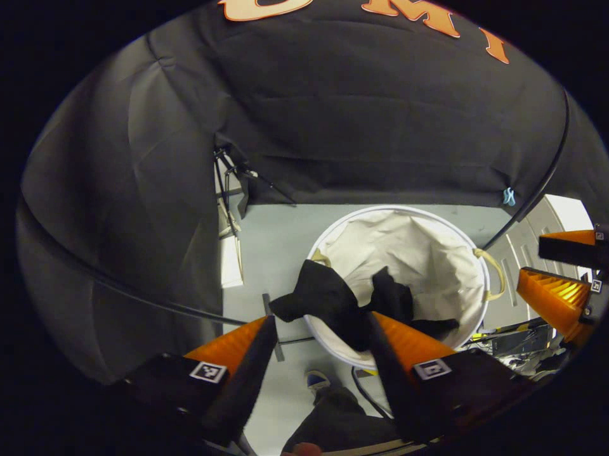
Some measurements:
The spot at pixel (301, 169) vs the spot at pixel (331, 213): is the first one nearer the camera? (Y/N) Y
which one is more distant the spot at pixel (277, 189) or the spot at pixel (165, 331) The spot at pixel (277, 189)
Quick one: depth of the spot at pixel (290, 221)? 1078 mm
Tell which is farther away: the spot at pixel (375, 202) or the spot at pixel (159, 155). The spot at pixel (375, 202)
